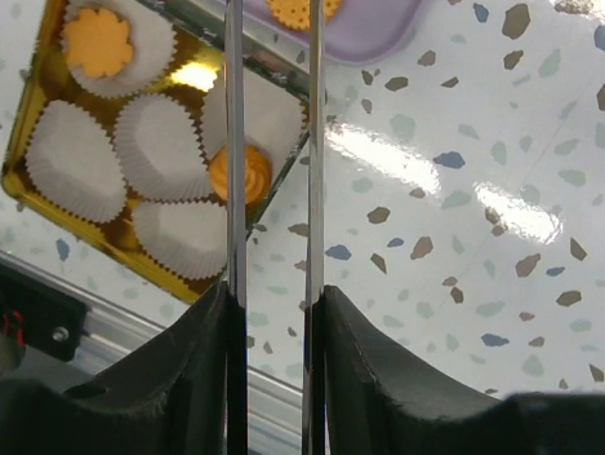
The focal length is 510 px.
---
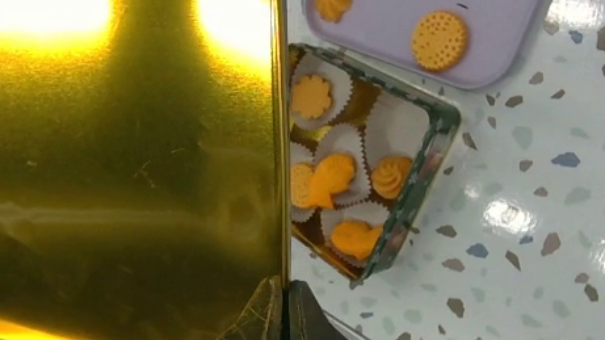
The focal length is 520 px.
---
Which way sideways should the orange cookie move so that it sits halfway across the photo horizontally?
left

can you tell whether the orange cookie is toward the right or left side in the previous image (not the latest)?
left

